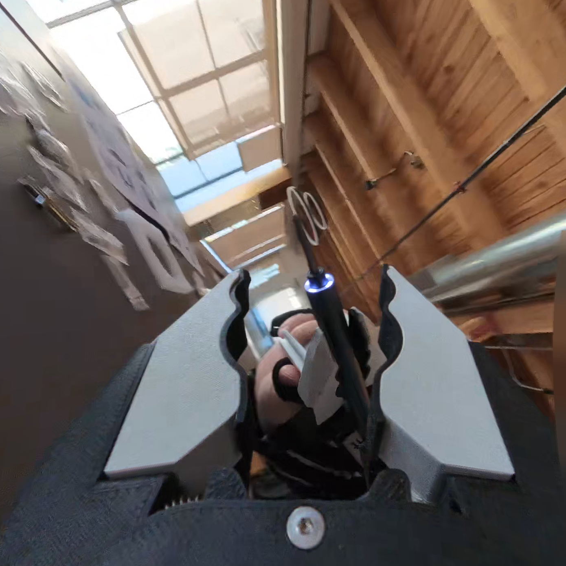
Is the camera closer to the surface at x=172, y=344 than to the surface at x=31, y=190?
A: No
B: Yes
B
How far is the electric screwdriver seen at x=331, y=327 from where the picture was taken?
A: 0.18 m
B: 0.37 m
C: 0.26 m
A
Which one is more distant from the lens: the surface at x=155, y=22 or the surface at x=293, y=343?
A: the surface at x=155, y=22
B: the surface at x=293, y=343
A
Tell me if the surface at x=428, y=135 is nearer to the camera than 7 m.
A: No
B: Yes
B
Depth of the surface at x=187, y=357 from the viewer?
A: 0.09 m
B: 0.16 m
A
